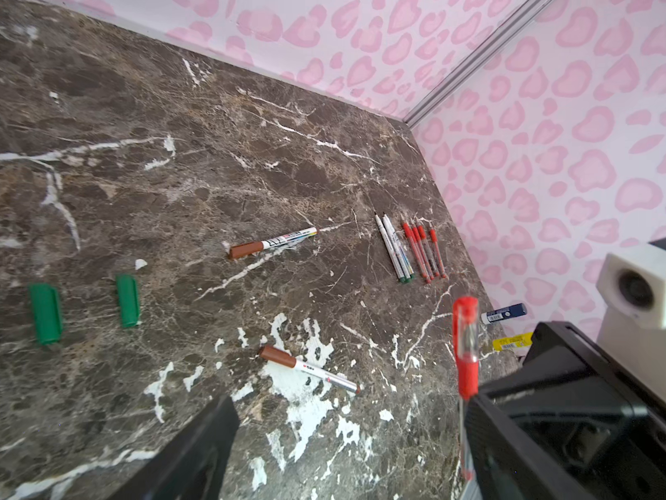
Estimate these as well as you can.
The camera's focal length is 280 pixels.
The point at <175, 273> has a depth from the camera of 28.8 cm.
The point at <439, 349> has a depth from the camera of 51.3 cm.
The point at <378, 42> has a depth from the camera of 57.1 cm.
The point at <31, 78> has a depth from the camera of 27.8 cm.
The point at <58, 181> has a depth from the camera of 26.0 cm.
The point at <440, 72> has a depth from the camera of 73.2 cm.
